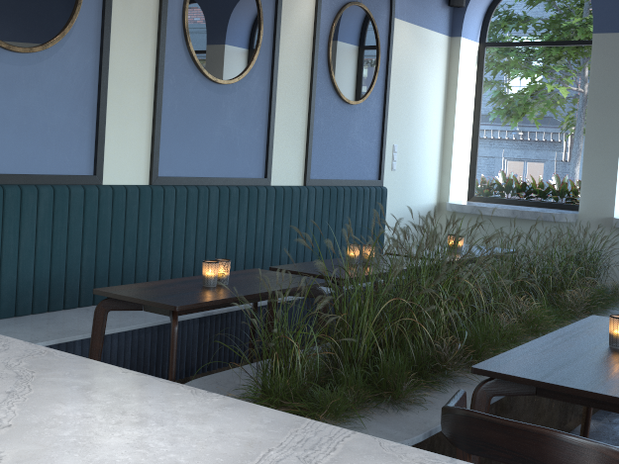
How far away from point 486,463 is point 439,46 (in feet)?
18.9

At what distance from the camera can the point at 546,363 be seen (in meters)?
3.04

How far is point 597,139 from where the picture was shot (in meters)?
8.27

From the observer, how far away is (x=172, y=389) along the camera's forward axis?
114cm

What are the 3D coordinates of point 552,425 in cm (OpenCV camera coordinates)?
(121, 96, 451)

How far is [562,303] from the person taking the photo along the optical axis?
5604 millimetres

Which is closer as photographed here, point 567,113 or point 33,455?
point 33,455

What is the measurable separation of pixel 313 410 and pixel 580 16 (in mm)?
6832

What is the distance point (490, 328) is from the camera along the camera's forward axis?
418 cm

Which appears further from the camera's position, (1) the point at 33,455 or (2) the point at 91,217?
(2) the point at 91,217

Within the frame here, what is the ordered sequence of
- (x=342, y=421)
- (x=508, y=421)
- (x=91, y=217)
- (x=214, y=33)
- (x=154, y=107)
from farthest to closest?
(x=214, y=33) > (x=154, y=107) > (x=91, y=217) > (x=342, y=421) > (x=508, y=421)

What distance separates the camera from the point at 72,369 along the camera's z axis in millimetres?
1194

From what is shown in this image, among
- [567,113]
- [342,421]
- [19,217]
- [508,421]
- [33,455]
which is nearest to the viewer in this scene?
[33,455]

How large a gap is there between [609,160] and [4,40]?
19.0ft

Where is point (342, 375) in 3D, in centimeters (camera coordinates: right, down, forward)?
(13, 57, 353)

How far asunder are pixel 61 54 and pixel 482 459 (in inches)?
118

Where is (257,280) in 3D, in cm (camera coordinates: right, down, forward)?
(-27, 24, 444)

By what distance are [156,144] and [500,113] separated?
4.90 m

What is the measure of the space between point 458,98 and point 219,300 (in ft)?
19.0

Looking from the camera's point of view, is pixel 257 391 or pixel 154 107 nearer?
pixel 257 391

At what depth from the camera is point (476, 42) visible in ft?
30.4

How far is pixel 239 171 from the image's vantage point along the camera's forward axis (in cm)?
621

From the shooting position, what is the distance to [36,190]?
4594mm
